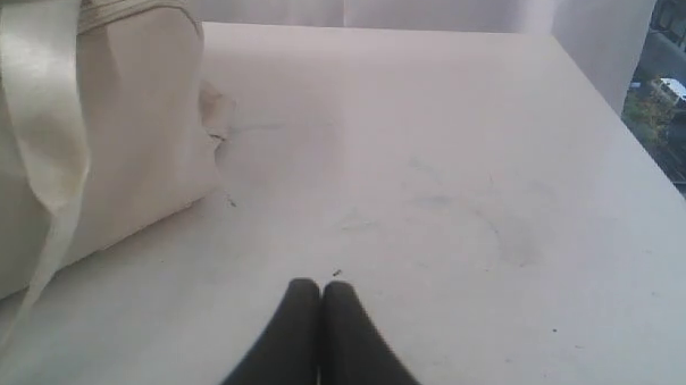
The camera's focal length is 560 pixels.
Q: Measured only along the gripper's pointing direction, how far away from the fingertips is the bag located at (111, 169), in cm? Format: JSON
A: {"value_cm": 20}
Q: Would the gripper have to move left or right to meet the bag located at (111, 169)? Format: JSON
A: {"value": "left"}
